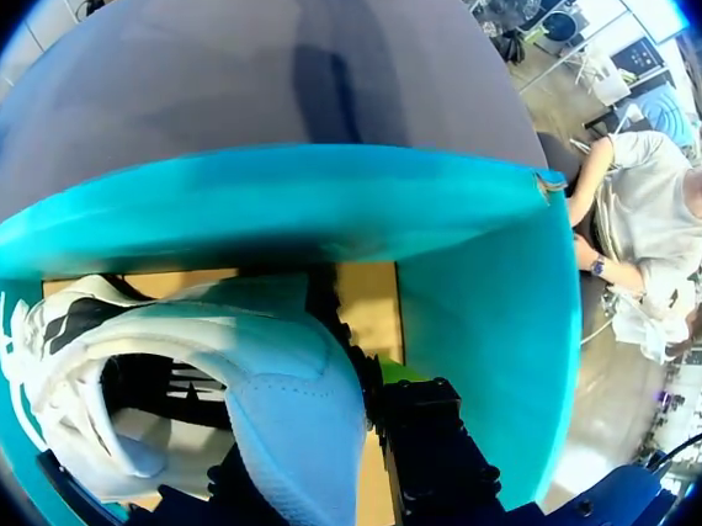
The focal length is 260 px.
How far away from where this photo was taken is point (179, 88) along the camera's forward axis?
0.168 m

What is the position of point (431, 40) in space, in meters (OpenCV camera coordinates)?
(0.103, -0.287, 0.232)

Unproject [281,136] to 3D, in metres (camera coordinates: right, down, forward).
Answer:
(-0.056, -0.100, 0.185)

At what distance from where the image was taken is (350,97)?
199 mm

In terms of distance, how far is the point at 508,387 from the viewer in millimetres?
78

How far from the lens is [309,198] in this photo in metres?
0.052

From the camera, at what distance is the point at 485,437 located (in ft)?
0.284

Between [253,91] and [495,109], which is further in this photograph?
[495,109]

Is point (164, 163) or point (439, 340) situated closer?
point (164, 163)

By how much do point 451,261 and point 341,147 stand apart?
8.9 cm

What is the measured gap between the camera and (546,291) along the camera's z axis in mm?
62

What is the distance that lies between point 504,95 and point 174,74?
39.4 cm

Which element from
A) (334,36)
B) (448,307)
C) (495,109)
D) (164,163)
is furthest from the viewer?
(495,109)

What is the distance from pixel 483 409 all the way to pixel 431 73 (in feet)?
1.005

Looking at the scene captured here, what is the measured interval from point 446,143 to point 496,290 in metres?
0.181

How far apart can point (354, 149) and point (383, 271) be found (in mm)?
144

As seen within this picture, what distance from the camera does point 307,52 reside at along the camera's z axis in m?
0.196

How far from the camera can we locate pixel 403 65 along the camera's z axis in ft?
0.708

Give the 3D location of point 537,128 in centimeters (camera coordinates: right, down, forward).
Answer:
(133.7, -95.5, 132.5)

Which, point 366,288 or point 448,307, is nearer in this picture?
point 448,307

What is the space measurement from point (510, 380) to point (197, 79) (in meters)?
0.319

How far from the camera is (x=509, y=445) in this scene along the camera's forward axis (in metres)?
0.071

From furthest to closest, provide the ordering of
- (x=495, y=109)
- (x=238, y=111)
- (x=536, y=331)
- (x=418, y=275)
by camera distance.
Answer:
(x=495, y=109), (x=238, y=111), (x=418, y=275), (x=536, y=331)
